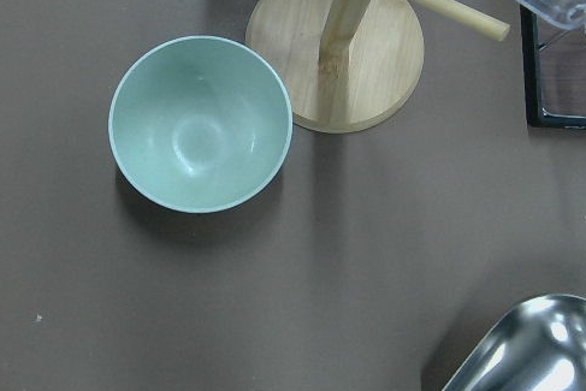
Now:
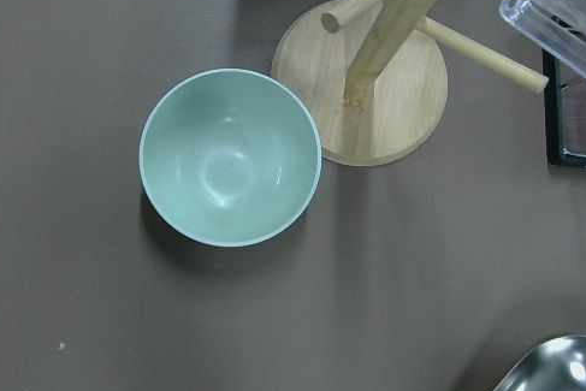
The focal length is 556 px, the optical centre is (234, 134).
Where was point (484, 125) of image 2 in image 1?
[462, 88]
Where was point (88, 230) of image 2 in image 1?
[63, 203]
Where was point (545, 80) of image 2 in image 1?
[506, 27]
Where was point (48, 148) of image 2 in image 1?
[22, 123]
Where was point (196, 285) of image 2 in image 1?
[172, 255]
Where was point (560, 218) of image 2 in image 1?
[540, 179]
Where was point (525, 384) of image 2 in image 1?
[505, 345]
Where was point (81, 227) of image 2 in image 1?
[56, 201]
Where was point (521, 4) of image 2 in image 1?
out of view
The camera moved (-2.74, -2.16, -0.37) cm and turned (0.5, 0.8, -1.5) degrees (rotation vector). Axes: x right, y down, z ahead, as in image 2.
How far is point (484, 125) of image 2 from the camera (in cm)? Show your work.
Match in image 1: (462, 88)
Lens distortion: small
Corrected for the turn = (462, 88) rotated by (-0.5, -0.8, 1.5) degrees = (454, 99)
Parallax in x = 454 − 484 = -30 px
Pixels from centre = 454 − 234 = 220 px
Depth = (focal length × move right − pixels from centre × move ahead) ÷ parallax = (556 × (-2.74) − 220 × (-0.37)) ÷ (-30) = (-1523.44 − (-81.4)) ÷ (-30) = -1442.04 ÷ (-30) = 48.1 cm
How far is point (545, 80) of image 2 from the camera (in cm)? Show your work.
Match in image 1: (506, 27)
Lens distortion: small
Corrected for the turn = (506, 27) rotated by (-0.5, -0.8, 1.5) degrees = (499, 40)
Parallax in x = 499 − 545 = -46 px
Pixels from centre = 499 − 234 = 265 px
Depth = (focal length × move right − pixels from centre × move ahead) ÷ parallax = (556 × (-2.74) − 265 × (-0.37)) ÷ (-46) = (-1523.44 − (-98.05)) ÷ (-46) = -1425.39 ÷ (-46) = 31.0 cm
